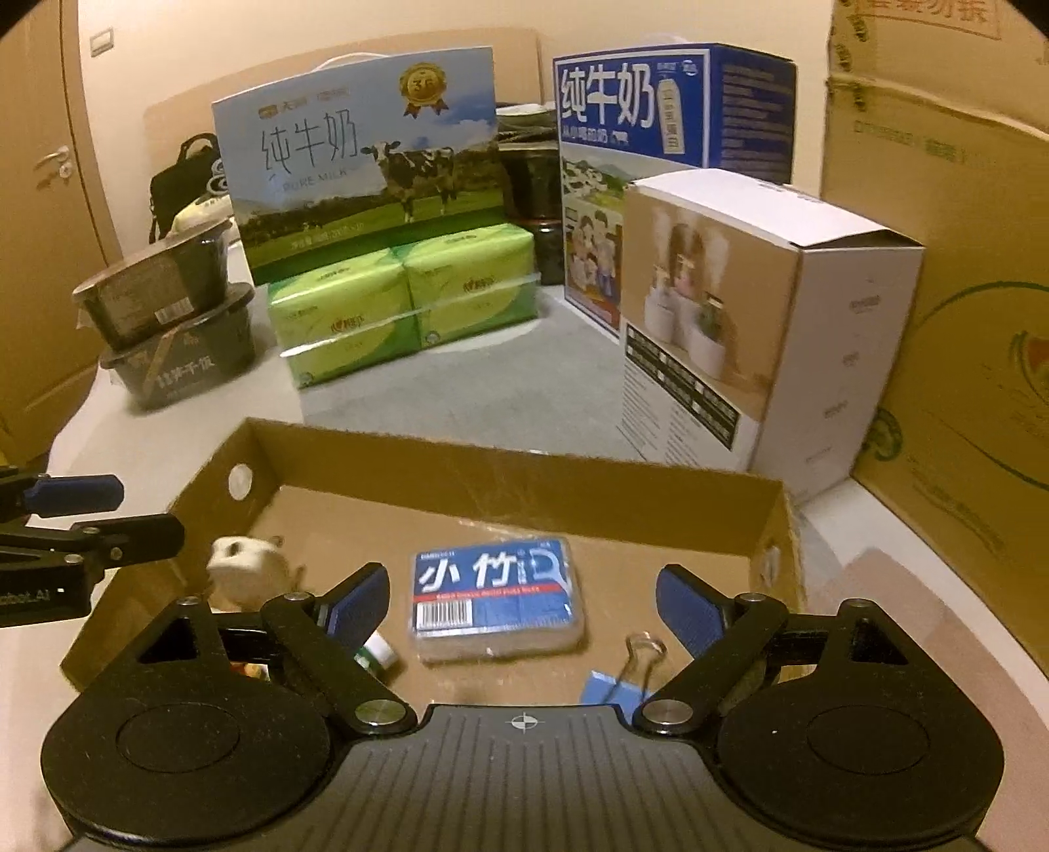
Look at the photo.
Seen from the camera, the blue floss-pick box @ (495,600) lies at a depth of 21.9 cm.
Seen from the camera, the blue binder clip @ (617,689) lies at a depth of 19.3 cm.
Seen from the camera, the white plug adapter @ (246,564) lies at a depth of 21.8 cm.
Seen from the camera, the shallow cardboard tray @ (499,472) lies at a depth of 26.2 cm.
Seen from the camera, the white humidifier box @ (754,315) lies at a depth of 19.1 cm.
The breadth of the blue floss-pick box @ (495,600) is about 7.9 cm.
